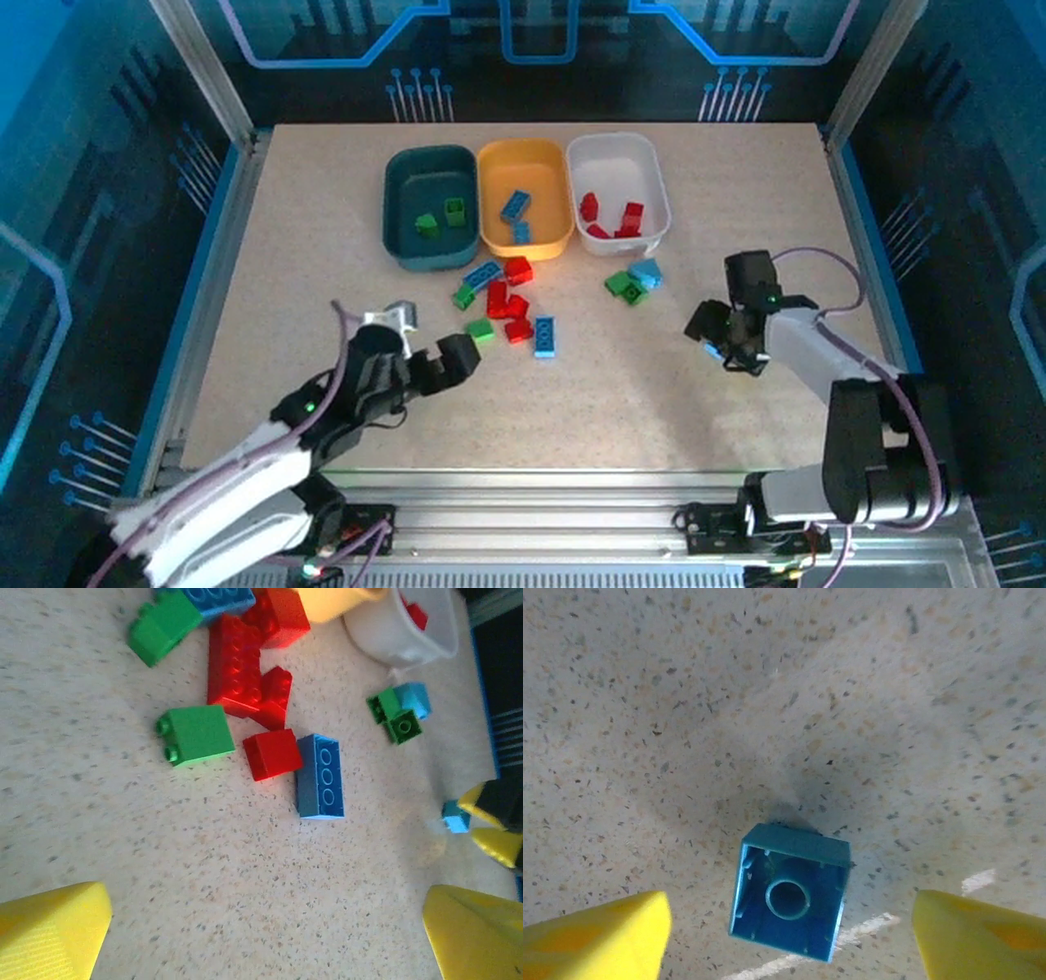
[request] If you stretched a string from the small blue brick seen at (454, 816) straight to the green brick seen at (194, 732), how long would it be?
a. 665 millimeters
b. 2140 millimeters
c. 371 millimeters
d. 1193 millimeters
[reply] c
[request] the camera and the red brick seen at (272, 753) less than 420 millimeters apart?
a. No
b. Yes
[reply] b
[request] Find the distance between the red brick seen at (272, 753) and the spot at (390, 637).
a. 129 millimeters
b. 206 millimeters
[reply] b
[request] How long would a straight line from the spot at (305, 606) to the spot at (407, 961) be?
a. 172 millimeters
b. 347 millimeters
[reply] b
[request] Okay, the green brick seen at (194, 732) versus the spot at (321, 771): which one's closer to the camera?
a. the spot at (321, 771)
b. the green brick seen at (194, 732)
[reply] b
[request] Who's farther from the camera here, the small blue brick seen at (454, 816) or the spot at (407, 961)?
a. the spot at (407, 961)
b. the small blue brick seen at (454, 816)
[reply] b
